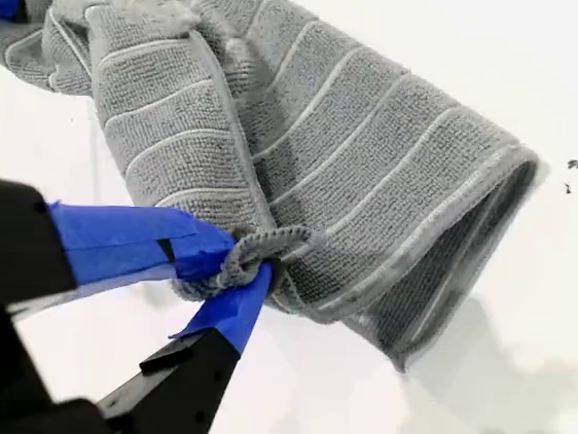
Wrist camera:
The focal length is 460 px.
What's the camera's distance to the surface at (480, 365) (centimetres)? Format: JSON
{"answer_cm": 19.1}
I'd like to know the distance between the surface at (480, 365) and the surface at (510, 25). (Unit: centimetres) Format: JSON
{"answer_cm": 13.4}
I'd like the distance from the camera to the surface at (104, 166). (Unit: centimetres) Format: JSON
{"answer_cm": 35.3}
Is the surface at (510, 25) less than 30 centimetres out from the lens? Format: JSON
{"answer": true}
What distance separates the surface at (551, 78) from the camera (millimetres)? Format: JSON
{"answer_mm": 166}
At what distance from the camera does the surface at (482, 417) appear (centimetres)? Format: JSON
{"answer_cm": 19.3}
